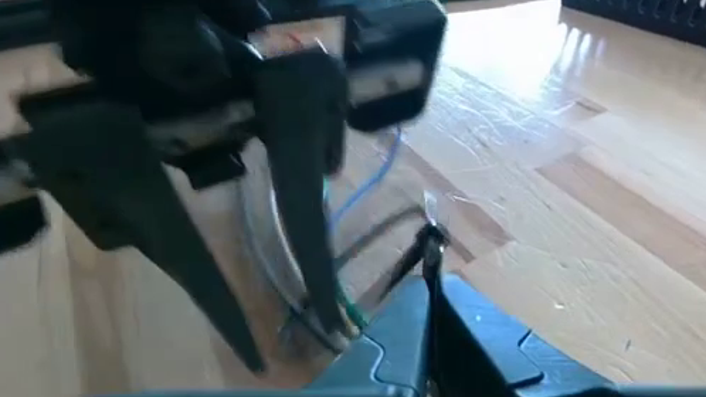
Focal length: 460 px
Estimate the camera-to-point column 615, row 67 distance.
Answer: ~32.8 cm
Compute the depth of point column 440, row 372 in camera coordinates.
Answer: ~8.9 cm
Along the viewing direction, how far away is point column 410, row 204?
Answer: ~22.6 cm
